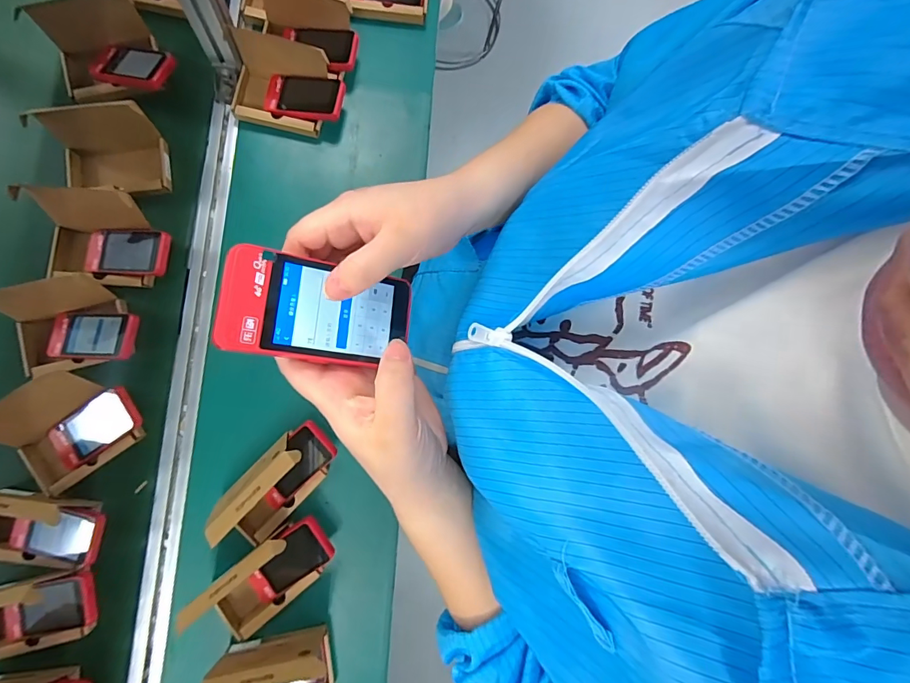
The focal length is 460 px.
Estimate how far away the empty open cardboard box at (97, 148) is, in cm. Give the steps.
Opposite edges: (22, 116), (171, 191)
True size: about 24.4 cm
Apparent size = sqrt((171 - 22)^2 + (191 - 116)^2) = 167 px
Depth = focal length * true size / apparent size = 460 * 24.4 / 167 = 67.2 cm
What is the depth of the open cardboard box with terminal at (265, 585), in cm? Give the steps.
Opposite edges: (179, 633), (314, 517)
True size: about 22.6 cm
Apparent size = sqrt((314 - 179)^2 + (633 - 517)^2) = 178 px
Depth = focal length * true size / apparent size = 460 * 22.6 / 178 = 58.4 cm
